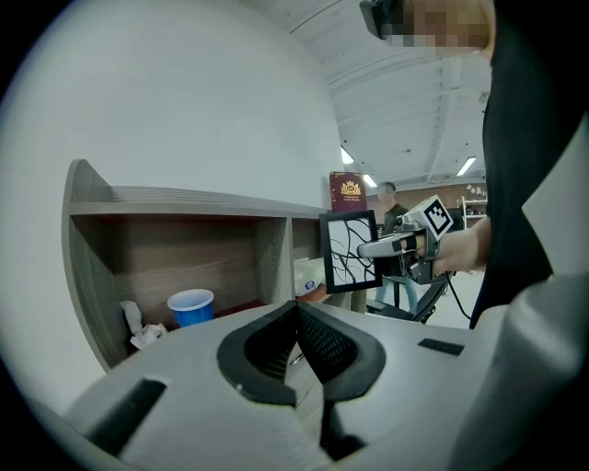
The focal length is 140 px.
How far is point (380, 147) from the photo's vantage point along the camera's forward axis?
8.030 feet

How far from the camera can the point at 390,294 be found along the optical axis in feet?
6.86

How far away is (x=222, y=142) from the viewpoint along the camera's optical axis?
285 millimetres

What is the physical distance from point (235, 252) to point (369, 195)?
5.33 metres

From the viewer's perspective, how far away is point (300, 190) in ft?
1.62

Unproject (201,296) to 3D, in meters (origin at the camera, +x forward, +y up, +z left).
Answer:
(0.207, -0.112, 0.163)

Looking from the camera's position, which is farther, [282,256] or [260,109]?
[260,109]

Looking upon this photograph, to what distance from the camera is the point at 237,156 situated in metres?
0.32

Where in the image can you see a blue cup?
(192,306)

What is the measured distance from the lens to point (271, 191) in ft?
1.30

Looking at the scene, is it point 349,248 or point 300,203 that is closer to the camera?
point 349,248

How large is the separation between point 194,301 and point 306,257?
38.0cm

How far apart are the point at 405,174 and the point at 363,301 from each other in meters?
4.73

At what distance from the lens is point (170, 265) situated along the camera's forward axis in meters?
0.21

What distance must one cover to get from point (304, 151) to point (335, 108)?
1.91 meters

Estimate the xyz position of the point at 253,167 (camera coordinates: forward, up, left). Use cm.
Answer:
(35.3, 18.0, 10.9)

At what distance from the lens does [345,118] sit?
1.77m

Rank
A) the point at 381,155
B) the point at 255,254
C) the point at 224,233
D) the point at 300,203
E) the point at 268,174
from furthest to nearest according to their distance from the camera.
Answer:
the point at 381,155 > the point at 300,203 > the point at 268,174 > the point at 255,254 > the point at 224,233
